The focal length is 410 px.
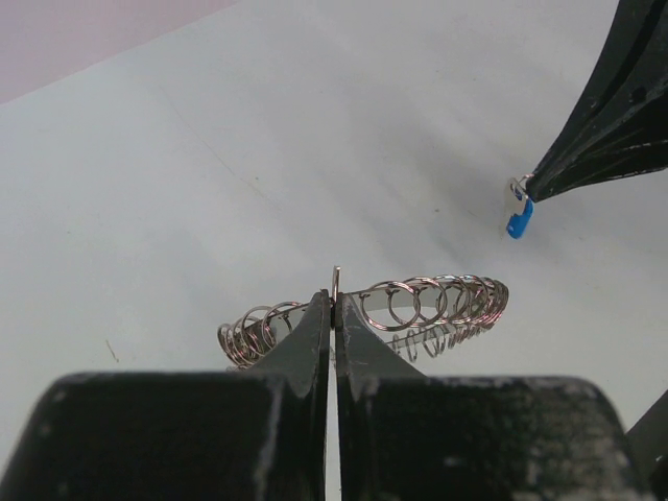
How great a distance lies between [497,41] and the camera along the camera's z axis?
55.1cm

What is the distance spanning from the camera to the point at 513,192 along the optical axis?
11.13 inches

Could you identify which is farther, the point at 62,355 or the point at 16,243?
the point at 16,243

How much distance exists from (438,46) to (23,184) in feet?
1.770

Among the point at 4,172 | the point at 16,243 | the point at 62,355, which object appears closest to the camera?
the point at 62,355

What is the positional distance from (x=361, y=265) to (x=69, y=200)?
12.89 inches

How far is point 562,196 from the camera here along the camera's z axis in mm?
430

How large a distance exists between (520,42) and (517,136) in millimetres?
175

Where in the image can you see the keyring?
(423, 305)

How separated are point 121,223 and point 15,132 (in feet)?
0.700

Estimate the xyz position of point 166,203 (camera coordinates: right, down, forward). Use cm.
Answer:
(-18.5, -5.5, 43.8)

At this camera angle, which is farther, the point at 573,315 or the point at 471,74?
the point at 471,74

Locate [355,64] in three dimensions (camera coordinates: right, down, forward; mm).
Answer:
(23, -251, 537)

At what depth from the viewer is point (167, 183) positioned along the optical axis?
17.78 inches

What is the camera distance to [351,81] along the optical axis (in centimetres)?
52.1

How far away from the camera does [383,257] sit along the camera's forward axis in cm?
40.1

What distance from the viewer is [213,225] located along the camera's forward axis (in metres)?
0.423

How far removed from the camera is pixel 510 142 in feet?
1.530
